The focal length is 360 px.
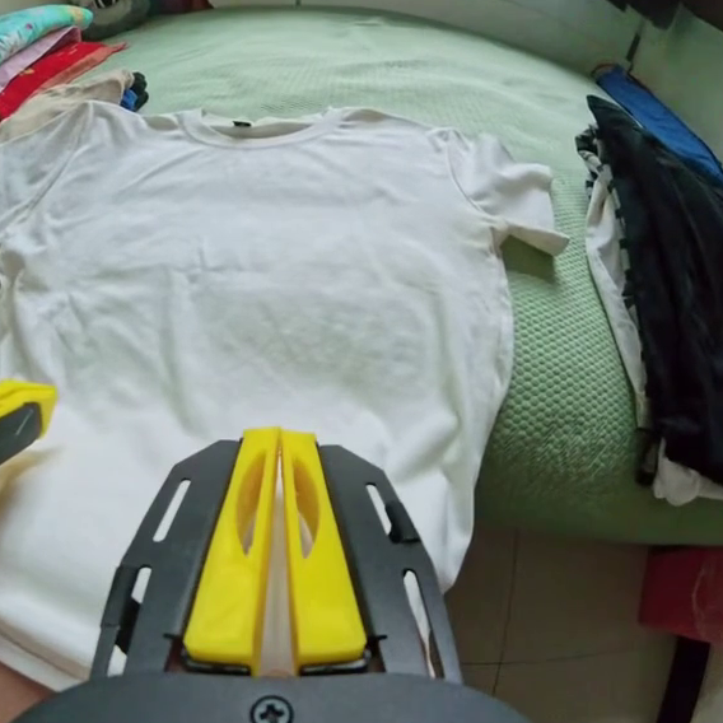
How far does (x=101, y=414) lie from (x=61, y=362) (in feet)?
0.233

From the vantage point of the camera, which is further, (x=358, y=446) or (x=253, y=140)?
(x=253, y=140)

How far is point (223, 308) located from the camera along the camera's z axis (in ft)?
0.827

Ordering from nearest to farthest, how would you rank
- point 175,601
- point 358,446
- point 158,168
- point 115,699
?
1. point 115,699
2. point 175,601
3. point 358,446
4. point 158,168

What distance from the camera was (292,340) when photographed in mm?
244

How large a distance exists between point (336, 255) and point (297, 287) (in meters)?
0.046

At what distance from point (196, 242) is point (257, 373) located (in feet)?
0.463

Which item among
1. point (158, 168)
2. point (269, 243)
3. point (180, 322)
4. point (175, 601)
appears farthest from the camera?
point (158, 168)

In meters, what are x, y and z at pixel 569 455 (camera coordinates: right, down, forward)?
(0.162, 0.061, 0.249)

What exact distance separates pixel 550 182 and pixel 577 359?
0.233 metres

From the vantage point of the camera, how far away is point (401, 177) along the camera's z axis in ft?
1.151

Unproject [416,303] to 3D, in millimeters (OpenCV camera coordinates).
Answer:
(41, -43, 267)

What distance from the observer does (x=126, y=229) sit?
0.284 metres

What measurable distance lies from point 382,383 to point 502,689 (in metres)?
0.693

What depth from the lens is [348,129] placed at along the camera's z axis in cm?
39.3

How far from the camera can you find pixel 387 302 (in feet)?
0.870

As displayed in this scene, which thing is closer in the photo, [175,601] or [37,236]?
[175,601]

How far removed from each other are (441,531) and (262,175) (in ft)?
1.148

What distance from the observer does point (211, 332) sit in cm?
24.3

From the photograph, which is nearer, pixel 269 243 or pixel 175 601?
pixel 175 601

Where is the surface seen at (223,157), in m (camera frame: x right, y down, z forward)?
(-0.135, -0.231, 0.347)

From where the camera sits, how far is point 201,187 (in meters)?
0.320

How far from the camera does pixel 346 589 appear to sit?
0.062 metres
